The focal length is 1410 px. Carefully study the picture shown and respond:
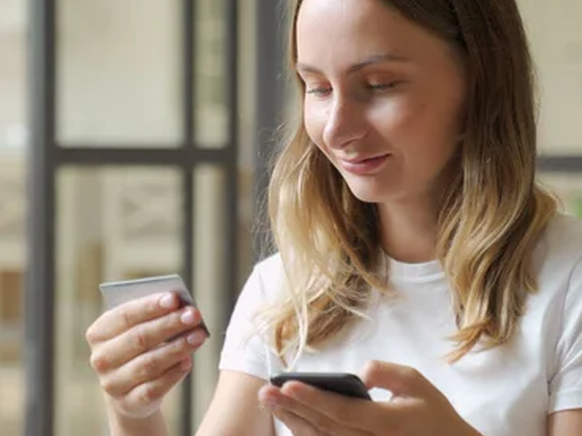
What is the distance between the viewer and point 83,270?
8.62 ft

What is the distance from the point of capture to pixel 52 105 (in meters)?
2.53

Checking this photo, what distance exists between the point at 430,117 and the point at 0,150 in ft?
16.9

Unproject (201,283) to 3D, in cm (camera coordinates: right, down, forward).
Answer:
(-17, 13, 268)

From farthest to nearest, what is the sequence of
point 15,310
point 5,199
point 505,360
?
1. point 15,310
2. point 5,199
3. point 505,360

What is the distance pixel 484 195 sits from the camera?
1401mm

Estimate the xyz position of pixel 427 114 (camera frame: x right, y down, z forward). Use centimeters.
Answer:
(13, -10, 136)

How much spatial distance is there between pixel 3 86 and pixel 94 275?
4.49 metres

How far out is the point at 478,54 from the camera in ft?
4.53

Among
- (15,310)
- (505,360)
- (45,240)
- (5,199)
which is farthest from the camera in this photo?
(15,310)

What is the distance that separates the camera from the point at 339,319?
1481 mm

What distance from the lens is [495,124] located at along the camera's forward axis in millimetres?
1412

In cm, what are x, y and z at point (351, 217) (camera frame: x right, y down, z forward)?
(7, 0, 153)

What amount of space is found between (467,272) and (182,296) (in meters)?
0.29

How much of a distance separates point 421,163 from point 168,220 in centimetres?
136

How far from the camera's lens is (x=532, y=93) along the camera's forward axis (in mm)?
1459

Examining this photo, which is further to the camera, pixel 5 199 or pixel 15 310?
pixel 15 310

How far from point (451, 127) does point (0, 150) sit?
5.14 meters

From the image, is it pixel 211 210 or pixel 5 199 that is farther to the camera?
pixel 5 199

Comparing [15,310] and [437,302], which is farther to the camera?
[15,310]

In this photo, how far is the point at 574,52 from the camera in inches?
103

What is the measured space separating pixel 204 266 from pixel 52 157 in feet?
1.18

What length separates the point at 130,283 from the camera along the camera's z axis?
1.33 metres
